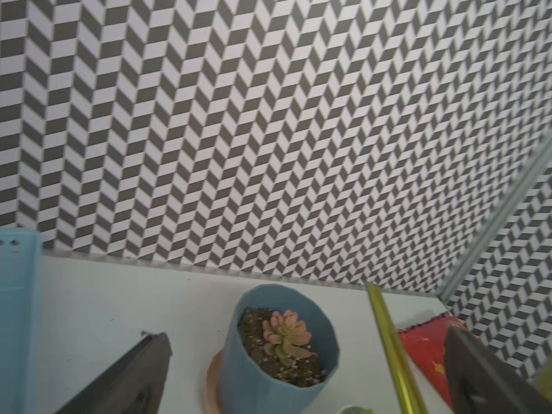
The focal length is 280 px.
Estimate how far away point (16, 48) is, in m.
0.34
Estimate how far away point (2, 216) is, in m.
0.42
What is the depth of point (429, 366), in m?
0.54
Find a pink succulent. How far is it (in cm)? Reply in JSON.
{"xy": [285, 334], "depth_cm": 34.7}
